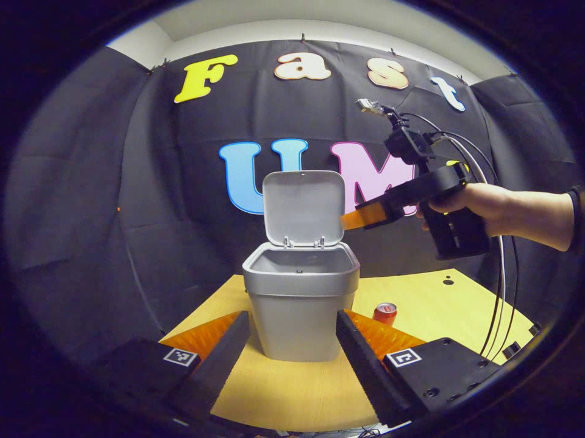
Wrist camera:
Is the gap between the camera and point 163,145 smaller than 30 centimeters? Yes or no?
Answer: no
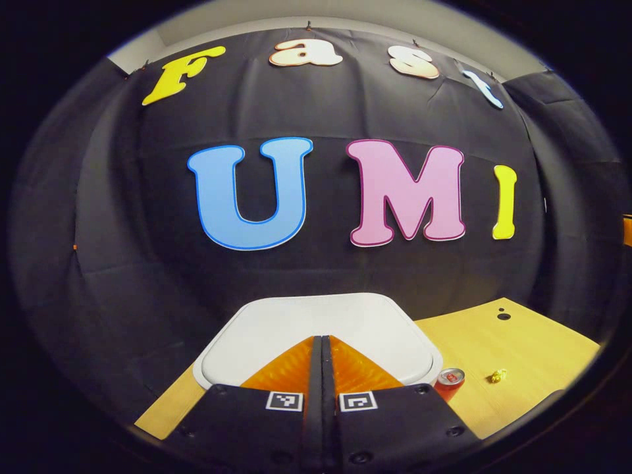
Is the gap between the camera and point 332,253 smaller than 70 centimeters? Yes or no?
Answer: yes
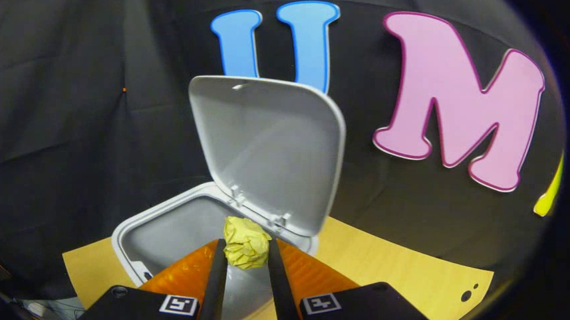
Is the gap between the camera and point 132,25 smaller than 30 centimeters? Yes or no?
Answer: no
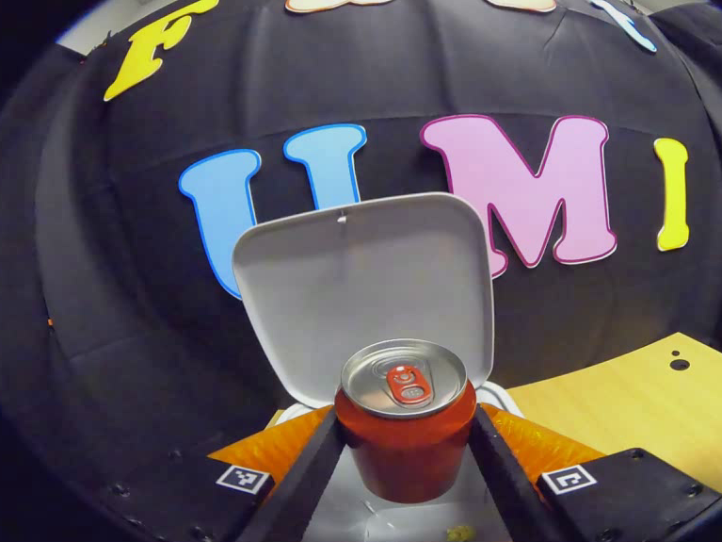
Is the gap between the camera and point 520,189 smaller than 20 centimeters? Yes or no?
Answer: no
